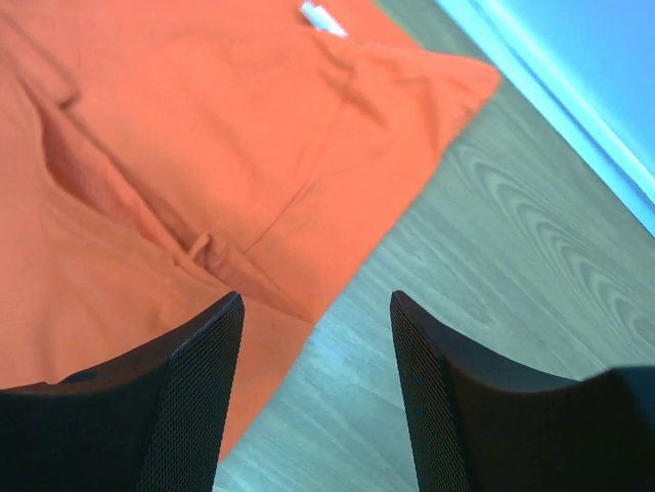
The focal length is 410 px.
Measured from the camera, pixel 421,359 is 0.101 metres away.
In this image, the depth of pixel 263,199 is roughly 0.230 metres.
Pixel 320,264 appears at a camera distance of 0.237 metres.
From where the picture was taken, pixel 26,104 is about 0.200 metres away.
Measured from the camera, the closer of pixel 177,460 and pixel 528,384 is pixel 528,384.
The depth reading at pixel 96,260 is 0.205 metres.
